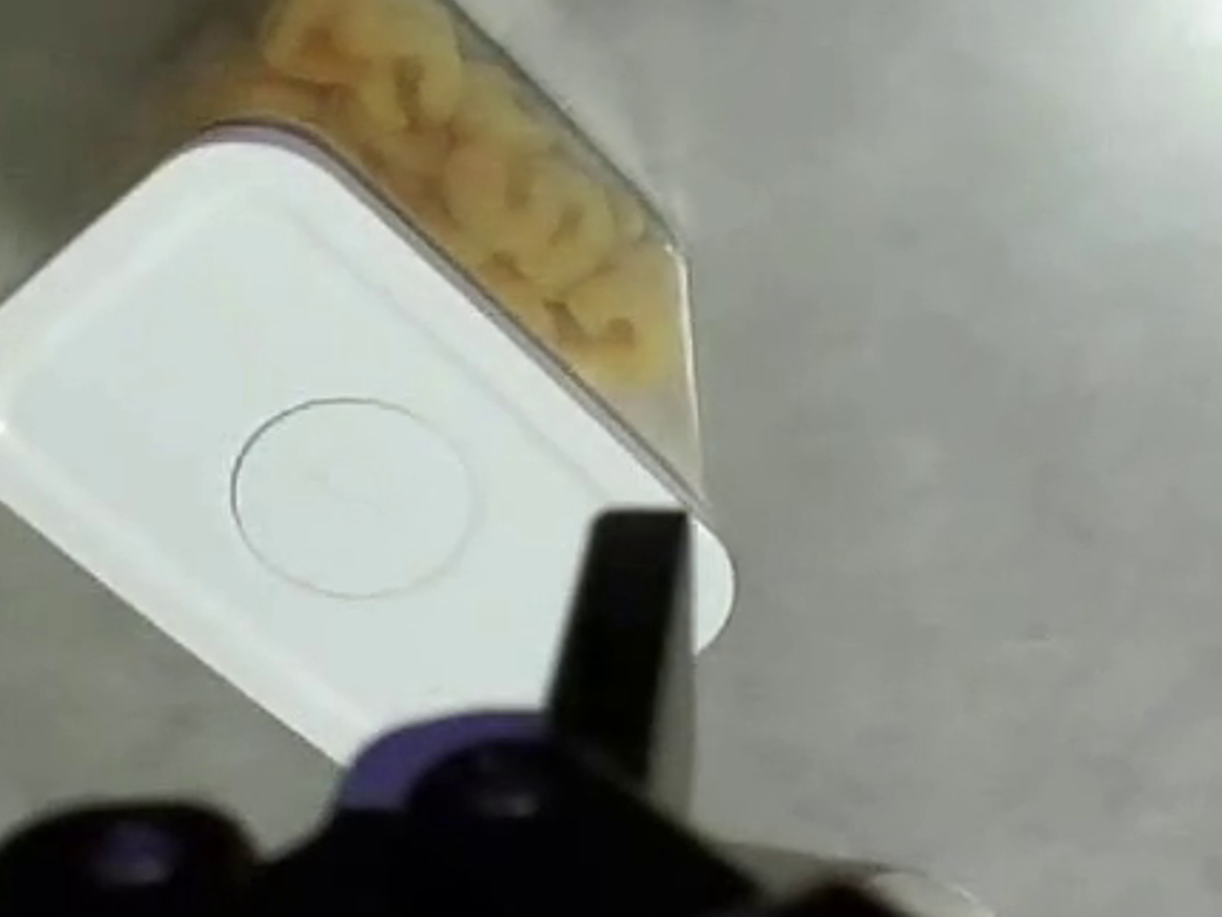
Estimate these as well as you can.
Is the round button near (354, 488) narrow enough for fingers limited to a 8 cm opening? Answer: yes
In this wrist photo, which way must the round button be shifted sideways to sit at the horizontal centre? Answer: right
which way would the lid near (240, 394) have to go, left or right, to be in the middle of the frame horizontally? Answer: right
